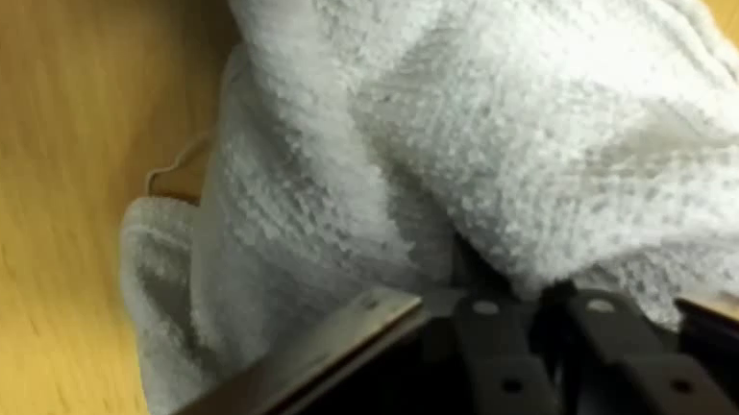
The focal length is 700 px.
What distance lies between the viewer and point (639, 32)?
5.36 inches

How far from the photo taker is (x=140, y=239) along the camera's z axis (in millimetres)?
194

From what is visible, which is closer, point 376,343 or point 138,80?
point 376,343

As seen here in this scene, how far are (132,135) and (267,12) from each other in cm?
6.8

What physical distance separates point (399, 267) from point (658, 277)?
5.0 centimetres

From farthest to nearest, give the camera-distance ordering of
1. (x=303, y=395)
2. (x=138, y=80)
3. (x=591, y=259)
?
(x=138, y=80) → (x=591, y=259) → (x=303, y=395)

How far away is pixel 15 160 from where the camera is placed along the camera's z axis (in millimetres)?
194

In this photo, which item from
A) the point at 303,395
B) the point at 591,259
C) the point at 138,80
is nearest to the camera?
the point at 303,395

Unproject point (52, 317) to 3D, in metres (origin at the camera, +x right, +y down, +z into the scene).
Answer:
(-0.105, 0.037, 0.237)

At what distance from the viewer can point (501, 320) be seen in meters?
0.119

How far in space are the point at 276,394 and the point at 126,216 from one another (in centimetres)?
11.6

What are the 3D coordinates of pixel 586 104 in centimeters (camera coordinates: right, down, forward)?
(4.1, -2.0, 13.2)

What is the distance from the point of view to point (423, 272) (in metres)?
0.144

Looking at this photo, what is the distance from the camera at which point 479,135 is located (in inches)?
5.22

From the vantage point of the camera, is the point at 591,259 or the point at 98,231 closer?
the point at 591,259

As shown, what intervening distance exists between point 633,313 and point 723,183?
1.13 inches

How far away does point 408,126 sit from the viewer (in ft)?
0.447

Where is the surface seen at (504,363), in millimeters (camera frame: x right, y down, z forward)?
(19, 22, 100)

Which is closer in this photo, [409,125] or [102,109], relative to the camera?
[409,125]

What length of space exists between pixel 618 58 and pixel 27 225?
0.169 m

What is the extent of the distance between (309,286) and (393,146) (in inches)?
1.36

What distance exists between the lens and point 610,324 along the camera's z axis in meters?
0.115

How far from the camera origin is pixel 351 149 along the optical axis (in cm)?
14.1
